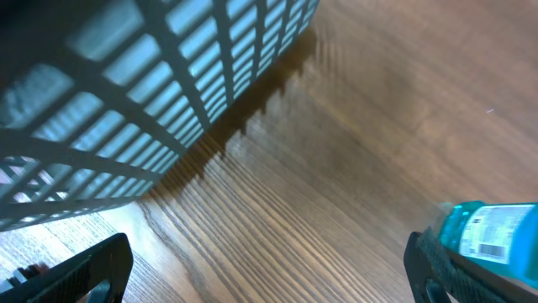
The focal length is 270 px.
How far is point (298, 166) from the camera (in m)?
0.329
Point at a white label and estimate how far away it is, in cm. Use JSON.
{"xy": [493, 222], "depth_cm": 25.0}
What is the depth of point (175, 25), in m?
0.127
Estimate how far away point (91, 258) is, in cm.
7.5
